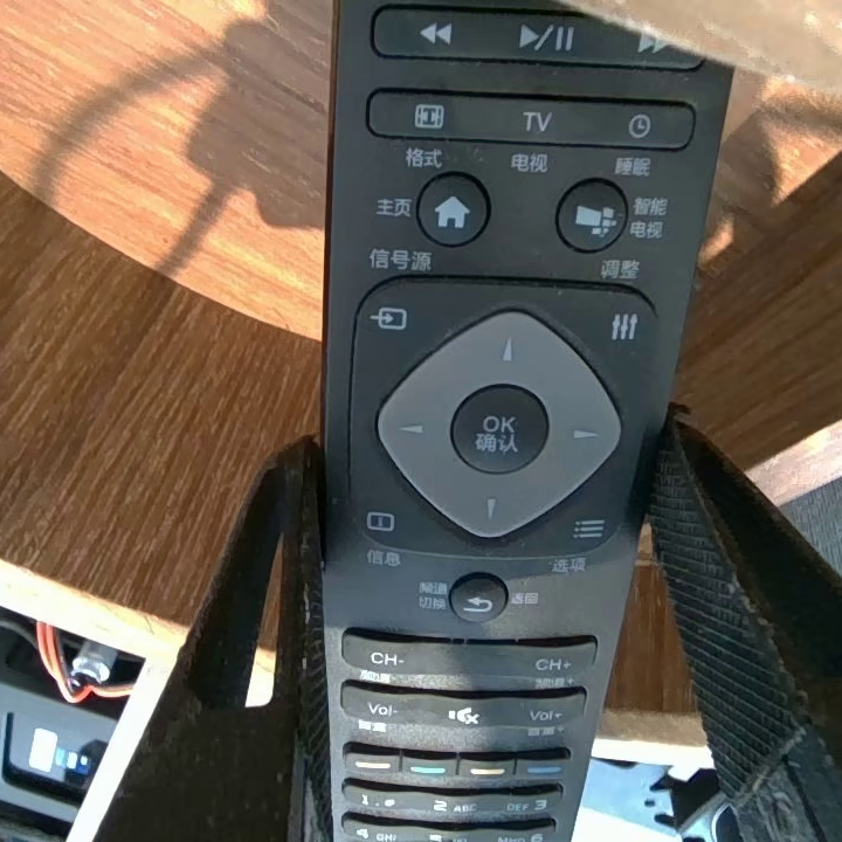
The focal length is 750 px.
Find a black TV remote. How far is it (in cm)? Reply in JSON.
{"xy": [528, 121], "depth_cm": 8.8}
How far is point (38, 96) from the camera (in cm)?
19.5
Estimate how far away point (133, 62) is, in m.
0.183
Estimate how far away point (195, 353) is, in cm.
22.7
